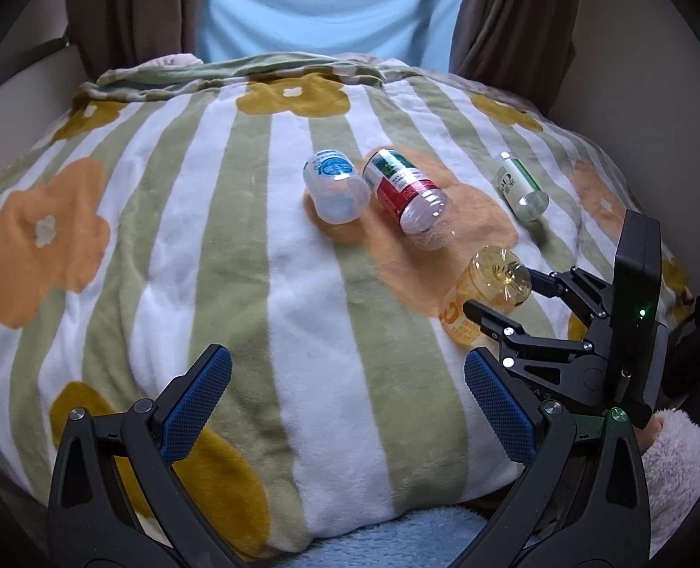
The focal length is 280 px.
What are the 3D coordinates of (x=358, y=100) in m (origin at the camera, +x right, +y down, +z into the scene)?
(0.018, -0.387, 0.498)

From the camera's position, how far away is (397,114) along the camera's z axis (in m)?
0.487

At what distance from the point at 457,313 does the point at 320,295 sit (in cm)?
12.1

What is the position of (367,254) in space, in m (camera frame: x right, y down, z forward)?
(0.018, -0.030, 0.280)

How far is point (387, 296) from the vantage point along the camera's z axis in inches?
10.10

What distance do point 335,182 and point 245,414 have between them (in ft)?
0.740

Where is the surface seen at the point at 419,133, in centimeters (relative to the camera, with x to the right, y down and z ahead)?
(13.2, -28.0, 45.6)

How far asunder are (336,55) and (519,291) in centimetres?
94.7

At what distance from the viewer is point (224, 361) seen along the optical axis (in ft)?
0.356

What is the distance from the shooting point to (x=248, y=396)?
191mm

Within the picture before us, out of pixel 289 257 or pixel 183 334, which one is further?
pixel 289 257

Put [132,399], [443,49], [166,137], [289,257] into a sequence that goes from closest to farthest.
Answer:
[132,399], [289,257], [166,137], [443,49]

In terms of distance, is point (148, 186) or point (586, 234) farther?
point (586, 234)

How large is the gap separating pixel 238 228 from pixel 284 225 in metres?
0.051

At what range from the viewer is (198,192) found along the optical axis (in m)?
0.307

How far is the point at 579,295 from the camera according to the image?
17.1 cm

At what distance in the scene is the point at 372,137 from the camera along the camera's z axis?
426 mm

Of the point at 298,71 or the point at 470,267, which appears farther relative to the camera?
the point at 298,71

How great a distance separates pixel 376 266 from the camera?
272 millimetres

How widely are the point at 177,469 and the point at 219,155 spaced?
39.8 centimetres

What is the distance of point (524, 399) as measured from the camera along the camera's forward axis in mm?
73

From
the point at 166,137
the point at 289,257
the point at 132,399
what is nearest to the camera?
the point at 132,399

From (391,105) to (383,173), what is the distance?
13.61 inches
